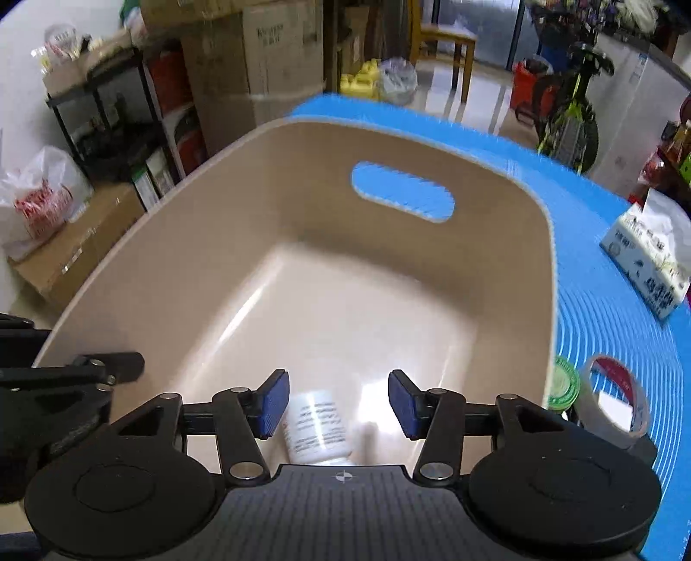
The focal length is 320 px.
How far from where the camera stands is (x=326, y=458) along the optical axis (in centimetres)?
16.4

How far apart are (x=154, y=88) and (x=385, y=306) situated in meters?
0.944

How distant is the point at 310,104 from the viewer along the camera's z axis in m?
0.466

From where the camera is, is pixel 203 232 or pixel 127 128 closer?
pixel 203 232

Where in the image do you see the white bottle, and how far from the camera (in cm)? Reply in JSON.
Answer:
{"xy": [315, 427], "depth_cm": 17.3}

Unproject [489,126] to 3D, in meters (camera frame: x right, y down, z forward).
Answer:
(0.791, -0.977, 1.450)

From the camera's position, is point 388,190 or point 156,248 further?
point 388,190

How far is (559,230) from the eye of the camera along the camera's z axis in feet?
1.057

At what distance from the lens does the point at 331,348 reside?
239mm

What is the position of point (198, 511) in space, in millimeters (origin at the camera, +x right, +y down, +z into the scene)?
(-25, 36, 43)

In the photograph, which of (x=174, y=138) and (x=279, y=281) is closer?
(x=279, y=281)

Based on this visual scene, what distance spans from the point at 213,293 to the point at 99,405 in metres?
0.138

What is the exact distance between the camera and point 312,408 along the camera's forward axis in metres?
0.180

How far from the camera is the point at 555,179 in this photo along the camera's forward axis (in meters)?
0.381

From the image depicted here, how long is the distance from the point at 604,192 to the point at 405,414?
1.764 ft

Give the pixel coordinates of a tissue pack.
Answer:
(648,258)

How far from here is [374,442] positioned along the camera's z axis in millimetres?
201

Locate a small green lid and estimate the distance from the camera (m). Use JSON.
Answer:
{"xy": [564, 381], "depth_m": 0.200}

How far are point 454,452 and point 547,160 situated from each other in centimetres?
52.9

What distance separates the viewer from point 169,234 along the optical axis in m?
0.167
